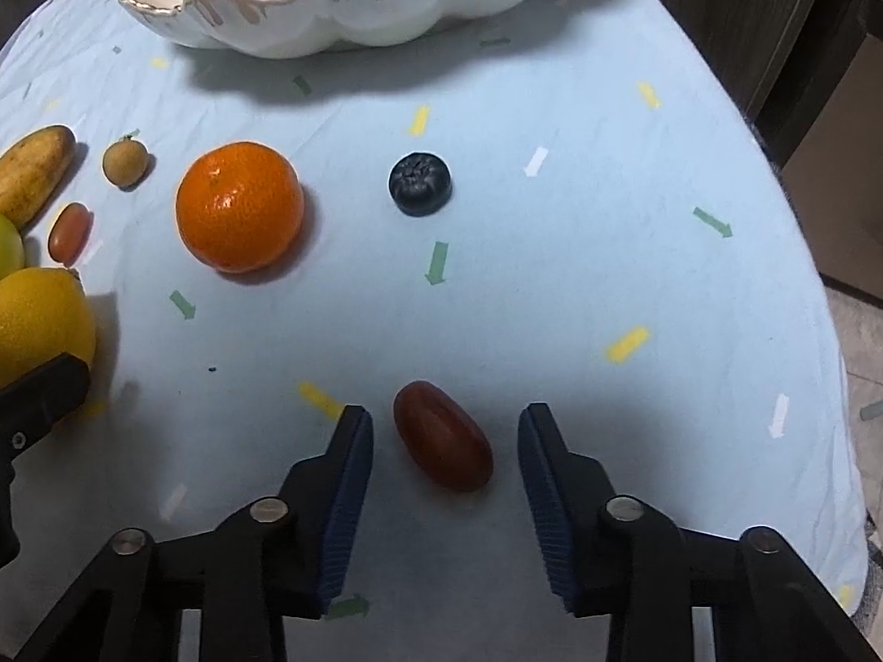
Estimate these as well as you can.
Can the hand, opened 4 centimetres, get around the blueberry? True or false?
=> True
Report the depth value at the blueberry.
=> The range from the camera to the blueberry is 15.7 centimetres.
